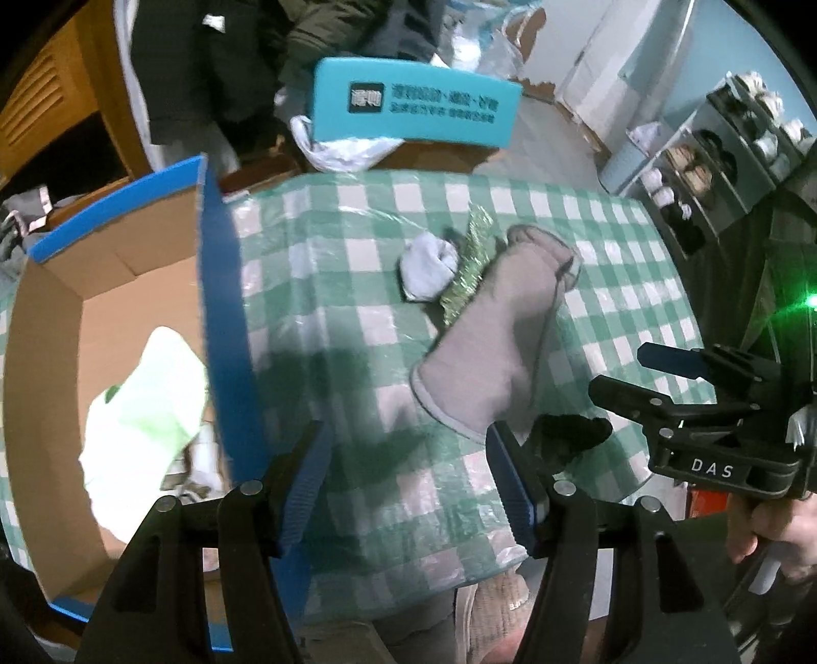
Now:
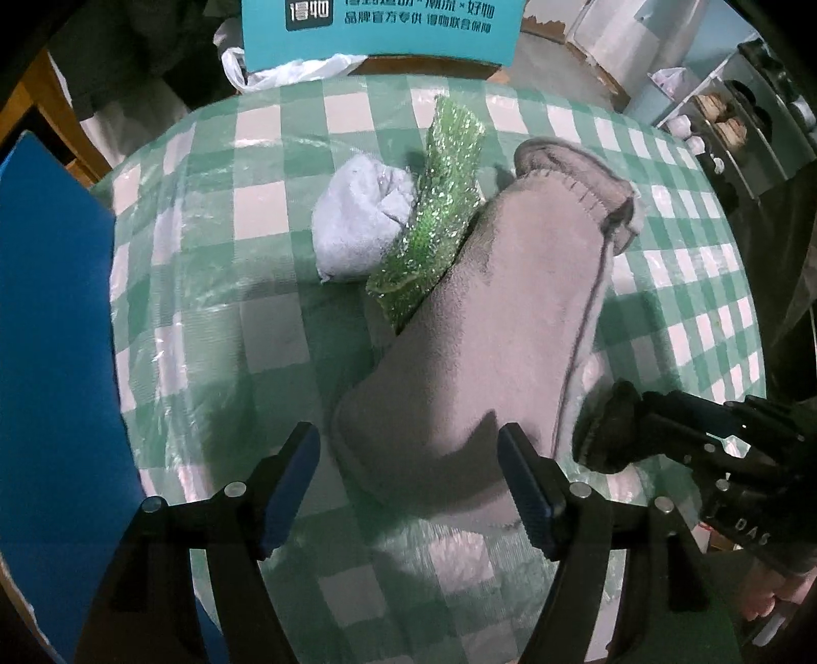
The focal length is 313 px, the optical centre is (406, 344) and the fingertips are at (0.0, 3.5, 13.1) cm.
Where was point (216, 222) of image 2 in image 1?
[336, 258]
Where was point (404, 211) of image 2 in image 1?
[454, 266]
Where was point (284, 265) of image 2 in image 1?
[380, 288]
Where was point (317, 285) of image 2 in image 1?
[400, 301]
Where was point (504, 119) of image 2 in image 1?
[501, 205]
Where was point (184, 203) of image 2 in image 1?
[314, 242]
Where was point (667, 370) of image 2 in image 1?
[613, 367]
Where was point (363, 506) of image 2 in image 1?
[429, 426]
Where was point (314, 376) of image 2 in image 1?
[400, 351]
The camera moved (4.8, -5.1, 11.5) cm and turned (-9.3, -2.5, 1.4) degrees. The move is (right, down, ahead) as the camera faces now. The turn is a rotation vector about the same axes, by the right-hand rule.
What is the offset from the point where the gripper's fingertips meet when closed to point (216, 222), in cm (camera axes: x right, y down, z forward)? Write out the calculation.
Match in image 1: (336, 258)
Lens distortion: too large to triangulate
Depth ≈ 13.4 cm
Right of the camera ≈ -10.1 cm
Down from the camera ≈ -6.4 cm
From the fingertips = (right, down, depth) - fingertips = (-10.1, -6.4, 13.4) - (0.0, 3.5, 13.1) = (-10.1, -9.9, 0.3) cm
Between the fingers? no
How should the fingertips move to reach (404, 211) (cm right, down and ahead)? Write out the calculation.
Match in image 1: (454, 266)
Lens distortion: small
With the camera's turn undone = (454, 266) rotated by (9.3, 2.5, -1.4) degrees = (469, 207)
Shift in x = 469 - 404 = 65 px
Pixels from centre = 469 - 406 = 63 px
Depth = (focal length * move right - pixels from centre * move ahead) / shift = (313 * 4.8 - 63 * 11.5) / 65 = (1502.4 - 724.5) / 65 = 777.9 / 65 = 12.0 cm
Right of the camera ≈ -0.1 cm
Down from the camera ≈ -5.4 cm
From the fingertips = (right, down, depth) - fingertips = (-0.1, -5.4, 12.0) - (0.0, 3.5, 13.1) = (-0.1, -8.9, -1.1) cm
Between the fingers? no
